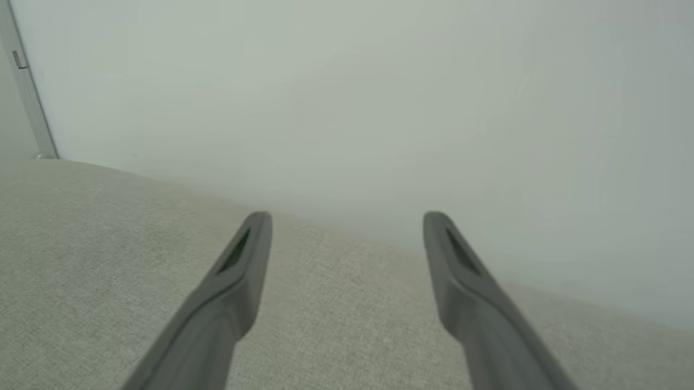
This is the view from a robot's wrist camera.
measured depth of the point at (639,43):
36 cm
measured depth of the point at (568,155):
42 cm
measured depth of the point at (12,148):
79 cm
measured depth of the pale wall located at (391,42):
45 cm
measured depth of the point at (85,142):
80 cm
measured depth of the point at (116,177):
49 cm
